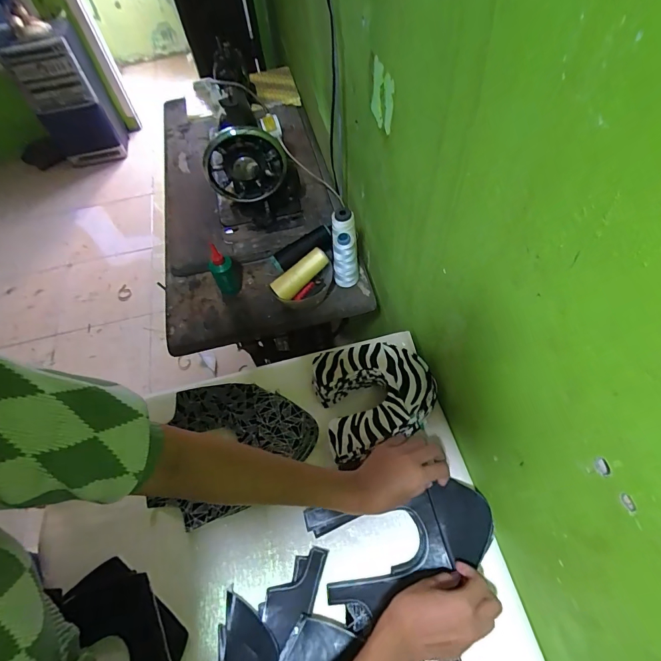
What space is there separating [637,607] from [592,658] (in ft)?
0.43

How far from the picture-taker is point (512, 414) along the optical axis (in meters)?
0.39

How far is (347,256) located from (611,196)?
1.545ft

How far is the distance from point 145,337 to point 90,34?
1434 millimetres

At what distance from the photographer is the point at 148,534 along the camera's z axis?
529 millimetres

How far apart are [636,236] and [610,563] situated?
0.25 meters

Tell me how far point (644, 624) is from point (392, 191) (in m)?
0.58

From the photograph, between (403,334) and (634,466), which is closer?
(634,466)

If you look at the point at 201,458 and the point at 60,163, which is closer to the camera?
the point at 201,458

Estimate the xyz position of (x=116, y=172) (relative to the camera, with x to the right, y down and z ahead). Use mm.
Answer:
(-1186, -879, 2136)

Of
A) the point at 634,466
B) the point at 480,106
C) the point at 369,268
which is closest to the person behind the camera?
the point at 634,466

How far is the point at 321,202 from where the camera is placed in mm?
851

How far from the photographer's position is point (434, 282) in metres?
0.52

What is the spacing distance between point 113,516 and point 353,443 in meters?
0.36

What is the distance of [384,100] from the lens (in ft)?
1.72

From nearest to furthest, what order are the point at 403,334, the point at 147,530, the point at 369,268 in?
the point at 147,530 → the point at 403,334 → the point at 369,268

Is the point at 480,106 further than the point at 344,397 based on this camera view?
No

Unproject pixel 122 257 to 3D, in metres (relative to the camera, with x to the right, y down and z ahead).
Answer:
(-0.977, -0.342, 1.804)

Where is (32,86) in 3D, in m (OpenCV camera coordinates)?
(-1.336, -1.096, 1.727)

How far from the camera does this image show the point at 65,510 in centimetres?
54.3

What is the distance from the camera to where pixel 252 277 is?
75.7 centimetres

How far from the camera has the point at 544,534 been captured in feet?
1.22

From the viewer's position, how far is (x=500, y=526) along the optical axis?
470 mm
